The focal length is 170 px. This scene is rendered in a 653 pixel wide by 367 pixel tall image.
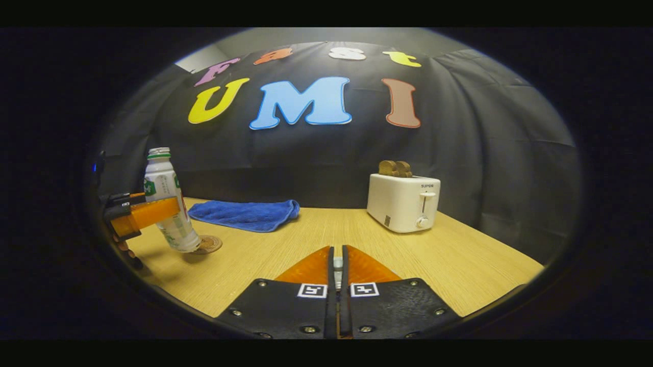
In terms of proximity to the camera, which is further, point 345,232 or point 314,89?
point 314,89

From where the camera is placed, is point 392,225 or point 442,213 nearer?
point 392,225

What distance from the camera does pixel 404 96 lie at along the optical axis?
1.666ft

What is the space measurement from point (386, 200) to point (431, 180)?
130 mm

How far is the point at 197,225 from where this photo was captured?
0.359m

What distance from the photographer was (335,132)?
0.540 meters

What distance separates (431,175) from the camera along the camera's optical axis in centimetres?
55.8

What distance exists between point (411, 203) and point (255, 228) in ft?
1.260

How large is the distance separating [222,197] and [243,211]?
0.906 feet

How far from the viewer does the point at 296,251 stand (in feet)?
0.951

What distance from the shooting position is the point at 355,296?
2.33 inches

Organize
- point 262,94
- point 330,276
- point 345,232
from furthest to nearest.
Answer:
point 262,94 → point 345,232 → point 330,276

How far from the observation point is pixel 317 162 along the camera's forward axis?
0.566 meters

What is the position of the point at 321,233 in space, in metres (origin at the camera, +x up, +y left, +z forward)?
(-0.127, 0.016, 0.380)

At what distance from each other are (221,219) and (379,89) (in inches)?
30.11

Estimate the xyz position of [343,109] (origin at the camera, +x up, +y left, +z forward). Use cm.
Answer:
(32.1, -5.6, 52.5)

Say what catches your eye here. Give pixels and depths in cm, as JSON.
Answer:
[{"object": "toaster", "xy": [403, 201], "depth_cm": 33.7}, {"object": "round coaster", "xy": [206, 244], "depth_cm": 26.0}, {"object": "blue towel", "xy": [244, 213], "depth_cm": 42.2}]

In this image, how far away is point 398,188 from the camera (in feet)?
1.132
